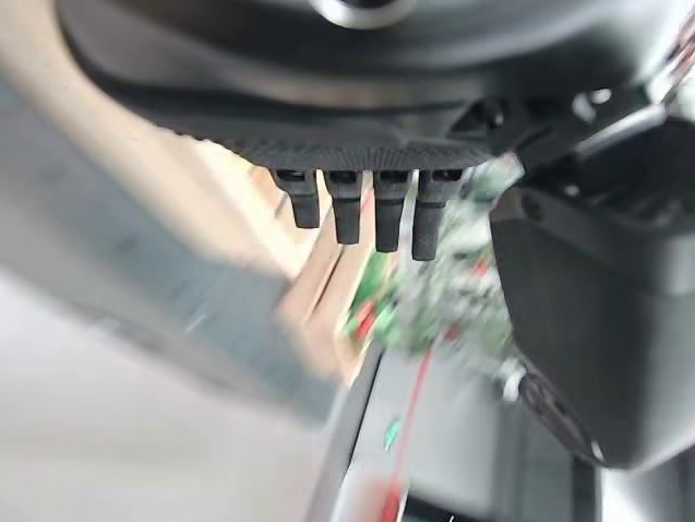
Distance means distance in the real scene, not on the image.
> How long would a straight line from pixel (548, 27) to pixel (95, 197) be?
approximately 36.1 centimeters
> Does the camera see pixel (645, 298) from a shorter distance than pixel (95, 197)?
yes
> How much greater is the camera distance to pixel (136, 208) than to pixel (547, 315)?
approximately 26.6 centimeters
